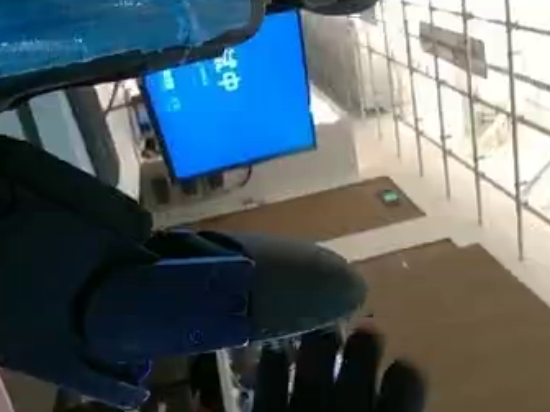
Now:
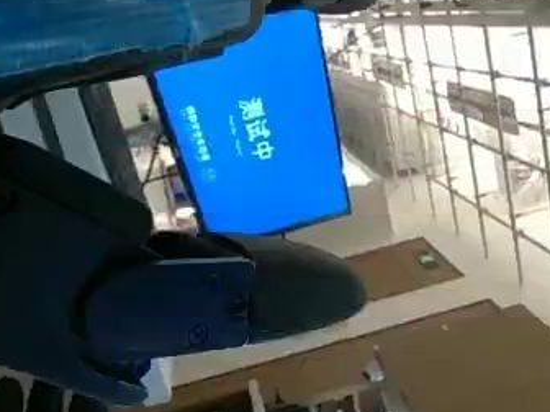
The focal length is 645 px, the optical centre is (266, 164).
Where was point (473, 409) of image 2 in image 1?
[427, 342]
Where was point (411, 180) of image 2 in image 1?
[379, 119]
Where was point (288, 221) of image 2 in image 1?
[252, 155]
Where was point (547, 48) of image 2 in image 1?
out of view
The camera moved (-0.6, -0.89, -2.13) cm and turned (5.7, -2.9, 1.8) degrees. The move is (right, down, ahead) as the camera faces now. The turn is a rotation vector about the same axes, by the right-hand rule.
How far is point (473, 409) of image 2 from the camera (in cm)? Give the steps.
Same point in image 1: (427, 342)
Lens distortion: small
Without the rotation = (427, 342) rotated by (-5.7, 2.9, -1.8) degrees = (475, 410)
Disparity in x = 475 − 473 = 2 px, too small to triangulate
Depth ≈ 283.7 cm
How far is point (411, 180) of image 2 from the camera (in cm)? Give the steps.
Same point in image 1: (379, 119)
Lens distortion: small
Without the rotation = (379, 119) rotated by (-5.7, 2.9, -1.8) degrees = (412, 179)
Disparity in x = 412 − 411 = 1 px, too small to triangulate
Depth ≈ 521.8 cm
